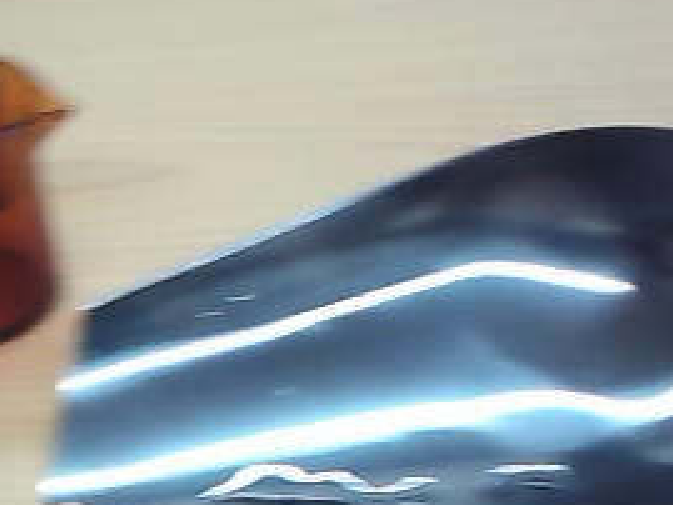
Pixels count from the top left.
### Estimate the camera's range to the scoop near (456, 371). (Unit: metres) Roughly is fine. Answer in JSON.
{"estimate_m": 0.26}

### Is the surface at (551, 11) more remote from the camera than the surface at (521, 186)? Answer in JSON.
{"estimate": true}

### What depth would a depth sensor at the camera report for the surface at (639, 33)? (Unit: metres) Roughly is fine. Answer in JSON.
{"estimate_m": 0.43}

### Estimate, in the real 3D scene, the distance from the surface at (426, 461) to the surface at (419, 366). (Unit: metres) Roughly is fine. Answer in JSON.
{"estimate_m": 0.02}

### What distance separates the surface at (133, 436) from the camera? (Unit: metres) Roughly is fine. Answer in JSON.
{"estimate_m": 0.25}

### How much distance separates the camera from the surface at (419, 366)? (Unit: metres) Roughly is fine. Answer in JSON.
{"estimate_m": 0.26}

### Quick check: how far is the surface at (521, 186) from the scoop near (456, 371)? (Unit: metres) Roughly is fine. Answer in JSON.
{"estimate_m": 0.05}

